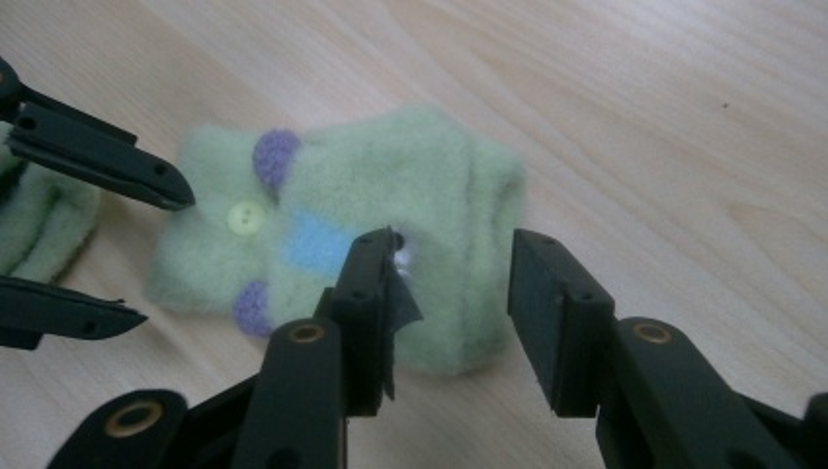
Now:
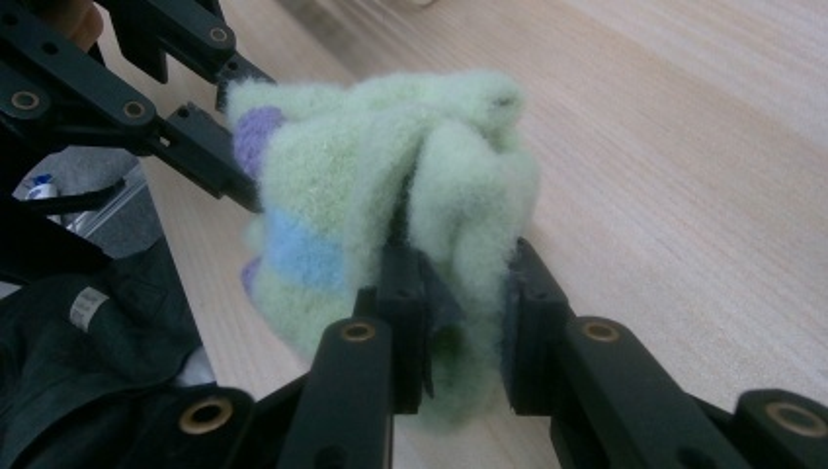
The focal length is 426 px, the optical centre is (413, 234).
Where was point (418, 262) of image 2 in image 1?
on the gripper
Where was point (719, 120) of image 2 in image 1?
[205, 80]
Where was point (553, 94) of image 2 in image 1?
[92, 65]
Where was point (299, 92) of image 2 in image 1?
moved
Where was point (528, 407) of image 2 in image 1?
on the gripper
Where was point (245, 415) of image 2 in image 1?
on the gripper
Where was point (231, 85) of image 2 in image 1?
moved
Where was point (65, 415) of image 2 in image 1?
out of view
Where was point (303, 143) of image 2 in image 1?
moved
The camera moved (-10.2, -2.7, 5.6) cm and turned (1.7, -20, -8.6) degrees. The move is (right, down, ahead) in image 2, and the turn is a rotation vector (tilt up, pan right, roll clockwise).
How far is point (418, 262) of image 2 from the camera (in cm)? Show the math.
Same point in image 1: it moves with the camera, so can't triangulate
Depth ≈ 8.4 cm
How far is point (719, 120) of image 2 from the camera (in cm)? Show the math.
Same point in image 1: (205, 80)
Lens distortion: small
Corrected for the turn = (205, 80) rotated by (-1.7, 20, 8.6) degrees = (390, 91)
Parallax in x = 390 - 719 = -329 px
Pixels from centre = 390 - 413 = -23 px
Depth = (focal length · move right - pixels from centre · move ahead) / parallax = (426 · (-10.2) - (-23) · 5.6) / (-329) = (-4345.2 - (-128.8)) / (-329) = -4216.4 / (-329) = 12.8 cm
